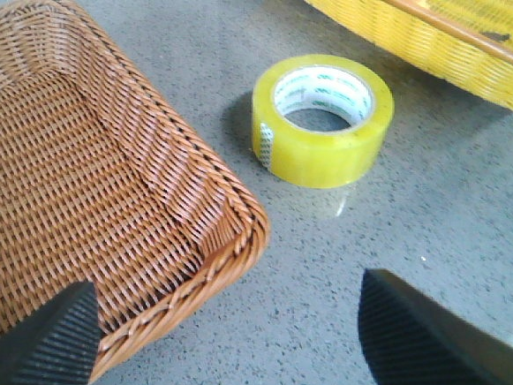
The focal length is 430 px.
> Determine the vector, in mm, from the camera's origin to the tape, with components along x right, y forward, z up.
(57, 331, 25)
